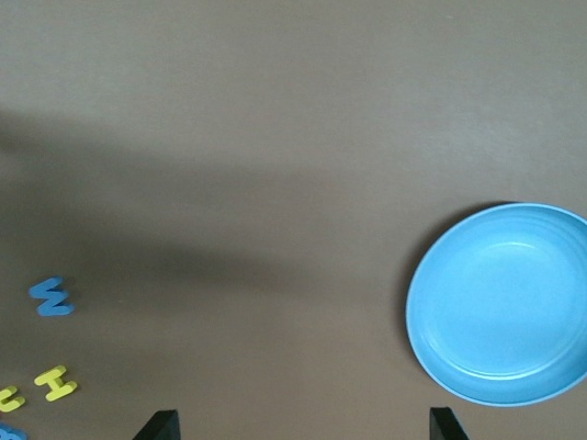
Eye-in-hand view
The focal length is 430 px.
Q1. Advance the TCP 10 cm along its approach direction: would it remain short of the blue plate seen at column 515, row 304? Write 1 for yes and 0 for no.
A1. 1

Q2. What's the sideways correction so the jaws line up with the blue plate seen at column 515, row 304 in cm? Roughly is fine. Answer in a sentence.
A2. Centering the tool tip on the blue plate seen at column 515, row 304 calls for a sideways translation of 19 cm right.

